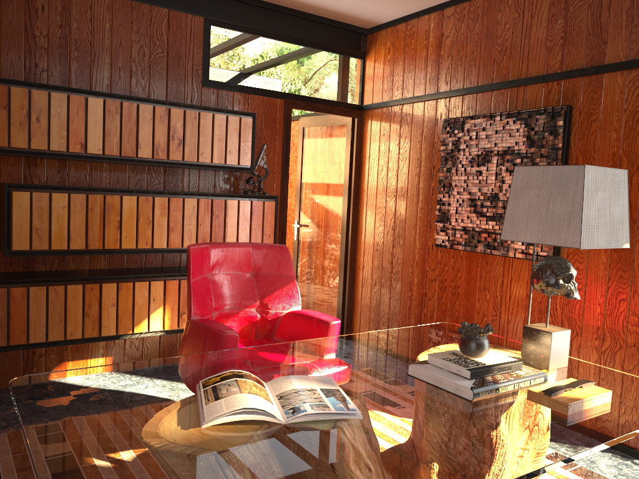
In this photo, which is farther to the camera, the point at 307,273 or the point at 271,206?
the point at 307,273

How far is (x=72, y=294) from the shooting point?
312 cm

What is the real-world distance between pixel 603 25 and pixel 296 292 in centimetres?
212

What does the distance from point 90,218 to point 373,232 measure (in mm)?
2168

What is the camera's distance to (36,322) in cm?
303

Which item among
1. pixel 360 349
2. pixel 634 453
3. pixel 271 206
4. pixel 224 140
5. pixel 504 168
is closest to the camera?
pixel 360 349

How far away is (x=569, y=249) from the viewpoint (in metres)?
3.05

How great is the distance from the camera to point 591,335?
2.95 metres

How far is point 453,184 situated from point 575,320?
3.74ft

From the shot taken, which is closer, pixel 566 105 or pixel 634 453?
pixel 634 453

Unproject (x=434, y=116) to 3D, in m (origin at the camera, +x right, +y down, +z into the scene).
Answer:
(0.80, -0.86, 3.89)

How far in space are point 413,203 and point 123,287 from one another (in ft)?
6.84

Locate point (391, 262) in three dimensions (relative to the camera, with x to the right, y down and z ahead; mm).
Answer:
(556, 176, 4265)

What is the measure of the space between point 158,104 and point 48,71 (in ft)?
2.13

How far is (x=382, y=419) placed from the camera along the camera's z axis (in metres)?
1.48

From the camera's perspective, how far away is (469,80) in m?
3.62

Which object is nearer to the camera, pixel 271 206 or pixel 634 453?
pixel 634 453

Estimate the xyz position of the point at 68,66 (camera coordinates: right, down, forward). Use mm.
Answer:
(-1490, -1030, 3291)

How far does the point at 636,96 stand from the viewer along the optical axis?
275 centimetres

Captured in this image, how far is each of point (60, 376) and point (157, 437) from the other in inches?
22.0

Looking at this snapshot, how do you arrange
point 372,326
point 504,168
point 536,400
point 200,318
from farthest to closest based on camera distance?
1. point 372,326
2. point 504,168
3. point 200,318
4. point 536,400

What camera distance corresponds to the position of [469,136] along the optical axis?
3.54m

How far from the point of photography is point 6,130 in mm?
2867
